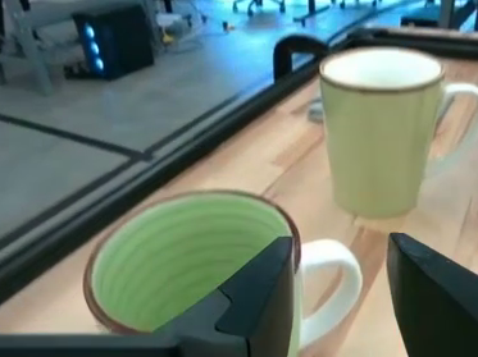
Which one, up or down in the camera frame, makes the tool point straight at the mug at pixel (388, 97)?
Up

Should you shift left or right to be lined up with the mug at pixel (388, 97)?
Right

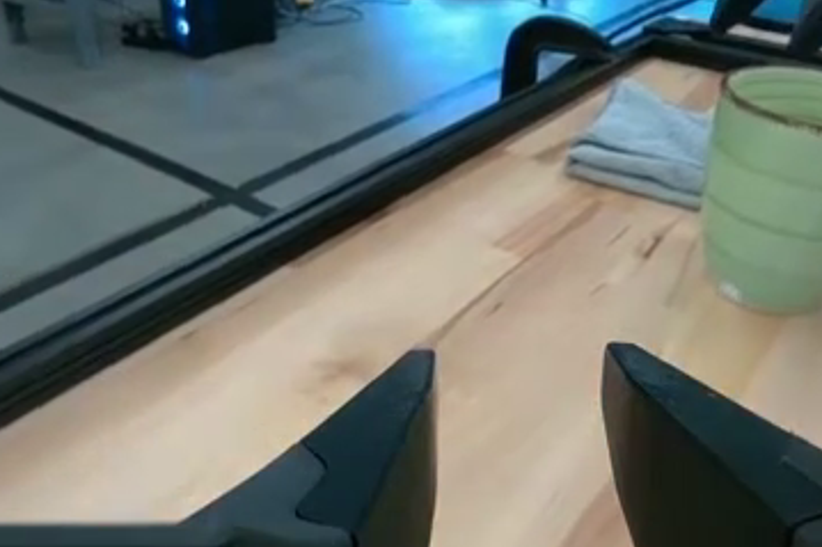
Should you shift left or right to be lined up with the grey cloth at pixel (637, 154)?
Right

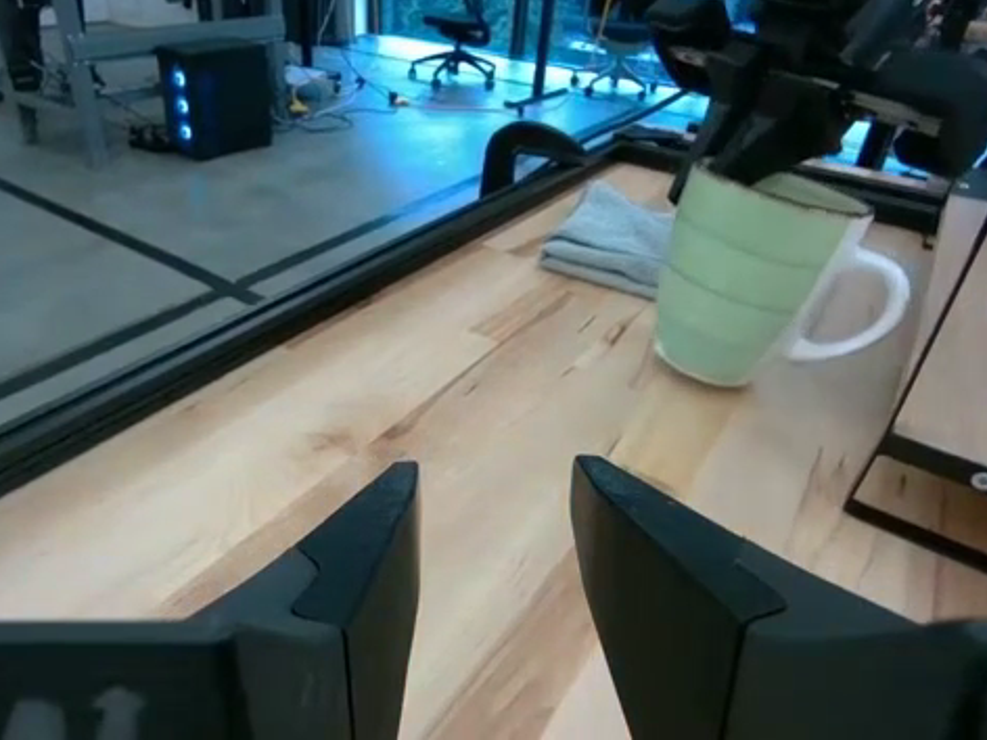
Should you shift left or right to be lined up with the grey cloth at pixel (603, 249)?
Right

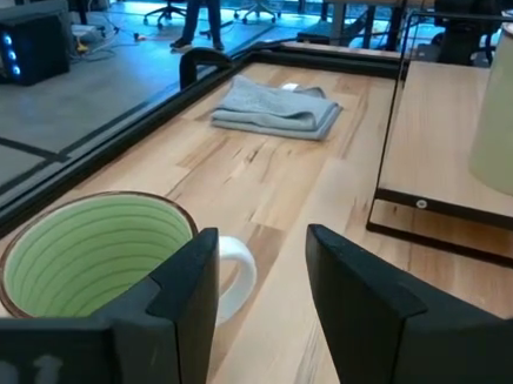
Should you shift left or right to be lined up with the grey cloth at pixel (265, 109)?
Right

